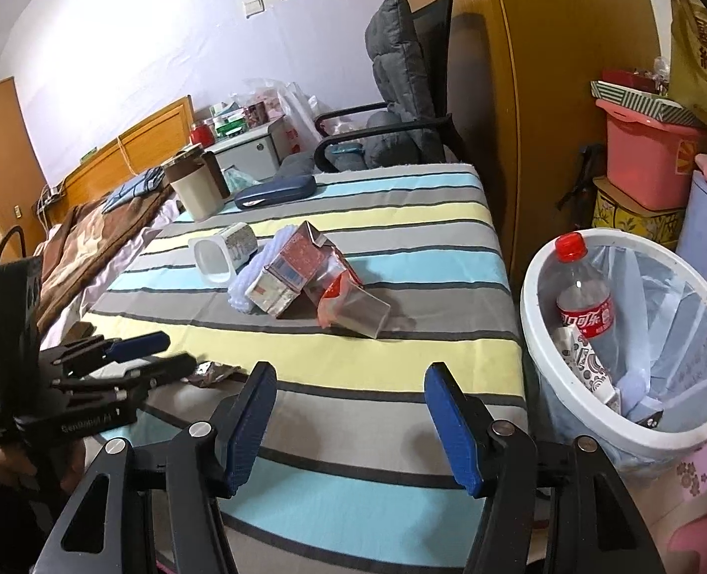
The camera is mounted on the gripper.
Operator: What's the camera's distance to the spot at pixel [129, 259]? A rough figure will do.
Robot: 737 millimetres
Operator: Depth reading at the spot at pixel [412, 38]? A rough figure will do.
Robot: 425 millimetres
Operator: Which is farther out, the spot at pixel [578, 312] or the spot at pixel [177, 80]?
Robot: The spot at pixel [177, 80]
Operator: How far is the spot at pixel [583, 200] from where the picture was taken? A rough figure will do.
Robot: 586 millimetres
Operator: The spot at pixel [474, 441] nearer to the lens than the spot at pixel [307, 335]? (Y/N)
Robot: Y
